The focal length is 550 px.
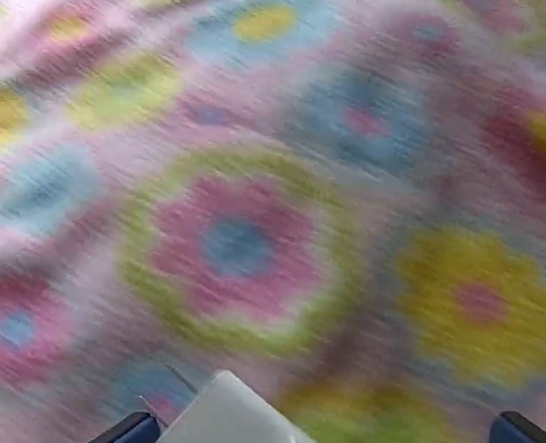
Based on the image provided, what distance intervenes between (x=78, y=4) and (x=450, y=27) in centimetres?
19.3

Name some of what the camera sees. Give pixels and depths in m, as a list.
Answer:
- flowered fleece blanket [399, 120]: 0.189 m

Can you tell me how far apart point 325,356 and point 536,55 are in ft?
0.527

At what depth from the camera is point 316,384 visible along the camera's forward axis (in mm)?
152

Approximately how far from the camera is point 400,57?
0.200 meters

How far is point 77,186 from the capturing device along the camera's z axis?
19.8 cm

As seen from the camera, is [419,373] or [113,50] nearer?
[419,373]

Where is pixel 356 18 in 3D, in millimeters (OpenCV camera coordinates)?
(32, -84, 215)

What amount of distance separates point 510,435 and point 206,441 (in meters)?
0.074

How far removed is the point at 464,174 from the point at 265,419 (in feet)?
0.355

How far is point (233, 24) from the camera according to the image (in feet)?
0.780

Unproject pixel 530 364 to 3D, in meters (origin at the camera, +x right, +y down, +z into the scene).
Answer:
(0.077, 0.042, 0.149)

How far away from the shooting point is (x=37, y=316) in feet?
0.572

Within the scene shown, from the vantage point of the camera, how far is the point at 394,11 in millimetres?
213

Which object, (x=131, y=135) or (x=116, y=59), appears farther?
(x=116, y=59)

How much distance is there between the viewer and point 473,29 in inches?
8.13

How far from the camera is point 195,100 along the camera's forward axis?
8.39 inches

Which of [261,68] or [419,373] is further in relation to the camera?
[261,68]
